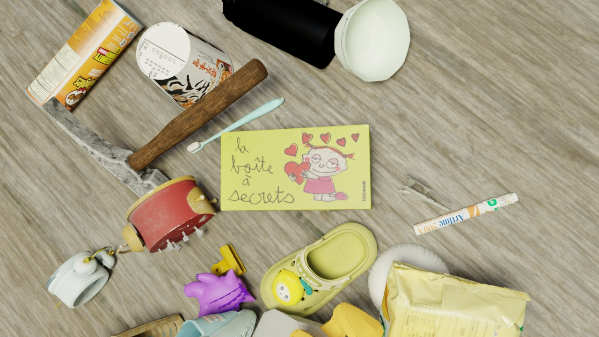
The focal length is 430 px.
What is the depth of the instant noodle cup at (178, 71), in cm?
67.3
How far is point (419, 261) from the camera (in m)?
0.561
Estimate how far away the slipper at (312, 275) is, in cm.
61.4
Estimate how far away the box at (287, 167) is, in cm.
63.7
